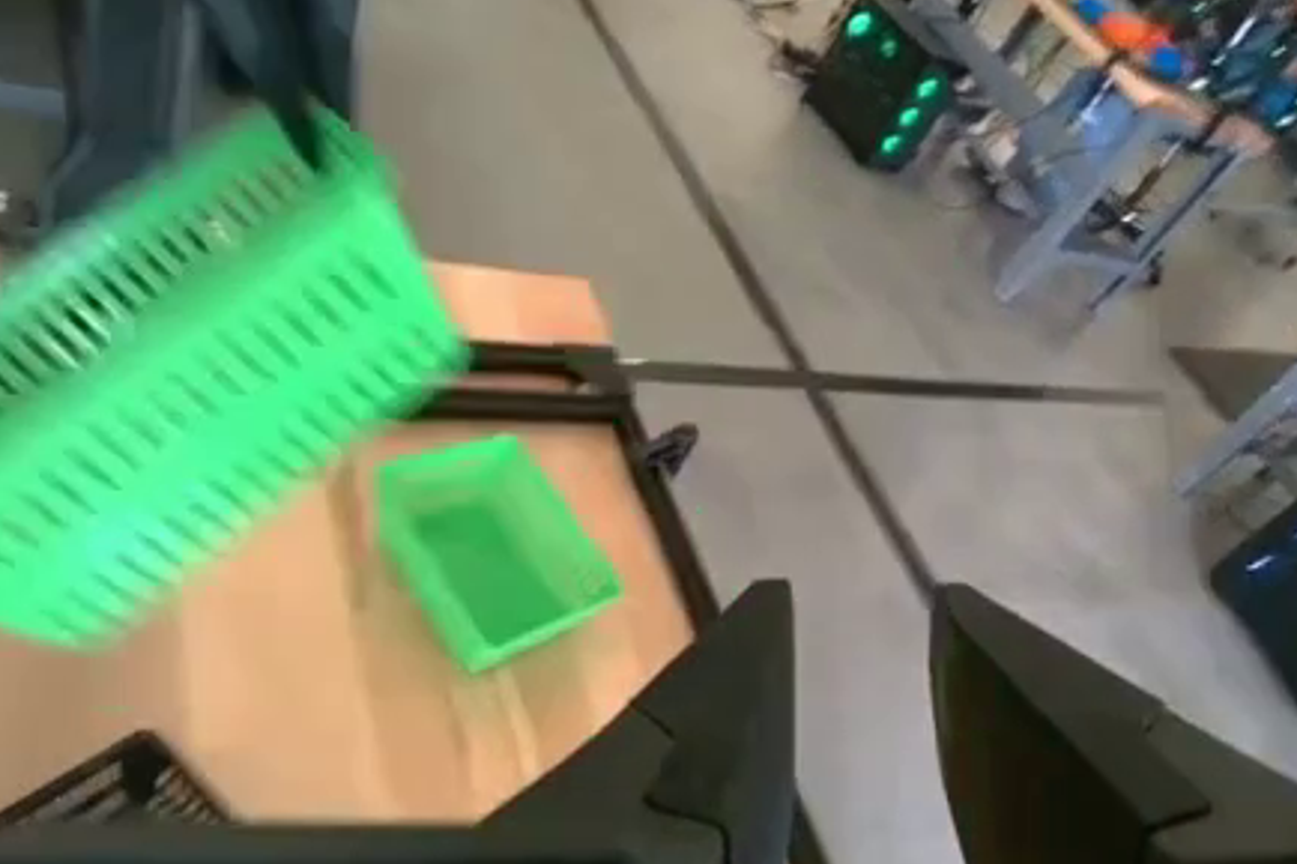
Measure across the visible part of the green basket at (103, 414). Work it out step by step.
Actual size ≈ 11.0 cm
Edge pixels: (31, 259), (221, 545)
Size in the image = √((221 - 31)² + (545 - 259)²) = 343 px
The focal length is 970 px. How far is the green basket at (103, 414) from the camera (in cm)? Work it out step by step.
Distance from the camera = focal length × actual size / size in the image = 970 × 11.0 / 343 = 31.1 cm
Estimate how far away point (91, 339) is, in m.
0.322
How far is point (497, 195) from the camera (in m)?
2.604
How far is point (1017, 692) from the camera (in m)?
0.078
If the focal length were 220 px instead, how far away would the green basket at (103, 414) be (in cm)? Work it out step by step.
Distance from the camera = focal length × actual size / size in the image = 220 × 11.0 / 343 = 7.1 cm
